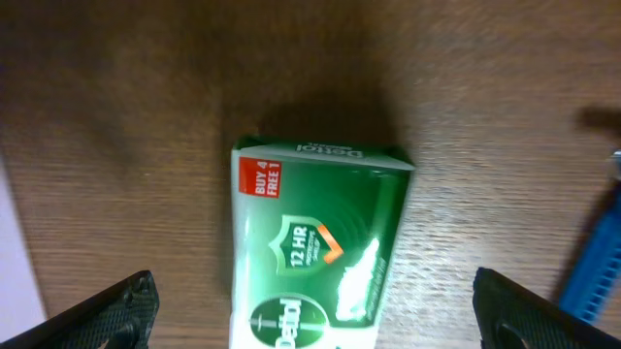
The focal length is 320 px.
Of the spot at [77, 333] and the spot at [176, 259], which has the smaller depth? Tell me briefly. The nearer one is the spot at [77, 333].
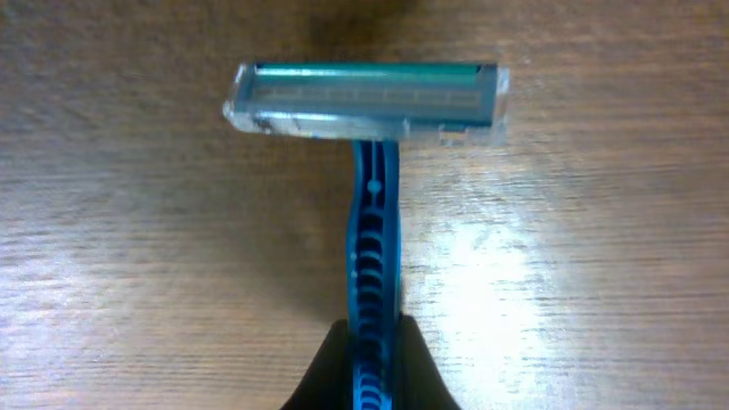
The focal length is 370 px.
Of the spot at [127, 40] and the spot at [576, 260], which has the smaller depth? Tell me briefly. The nearer one is the spot at [127, 40].
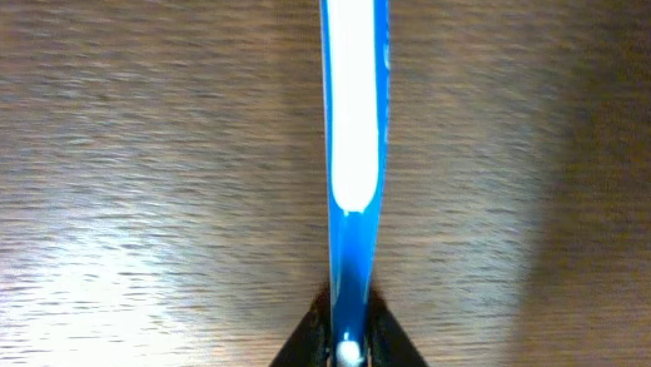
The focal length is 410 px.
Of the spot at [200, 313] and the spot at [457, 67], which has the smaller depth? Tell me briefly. The nearer one is the spot at [457, 67].
